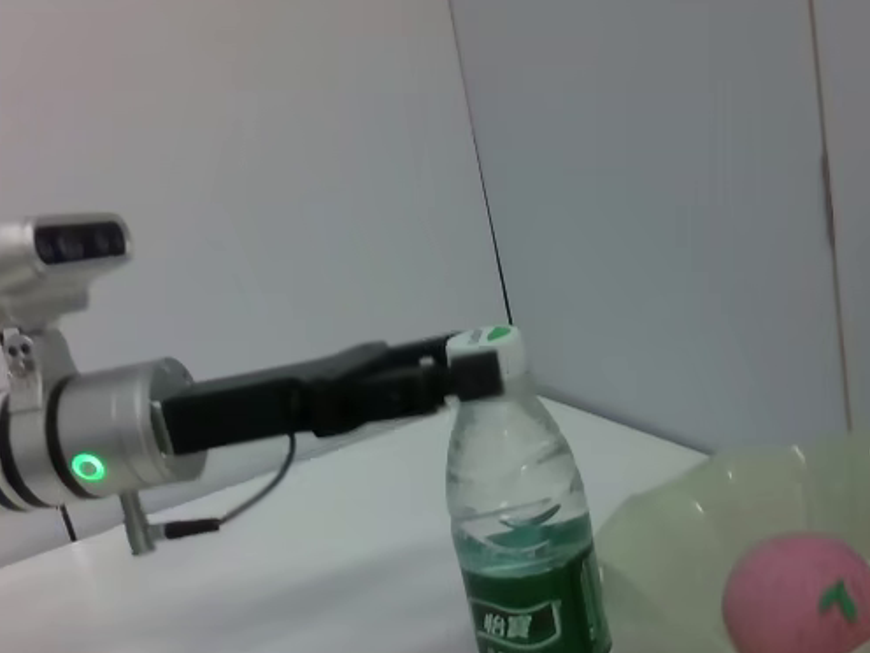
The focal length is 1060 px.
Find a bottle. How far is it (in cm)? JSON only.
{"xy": [528, 560], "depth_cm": 43.2}
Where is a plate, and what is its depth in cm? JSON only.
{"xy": [679, 527], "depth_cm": 54.2}
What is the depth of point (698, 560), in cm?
53.6
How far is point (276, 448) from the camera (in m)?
0.871
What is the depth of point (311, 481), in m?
0.828
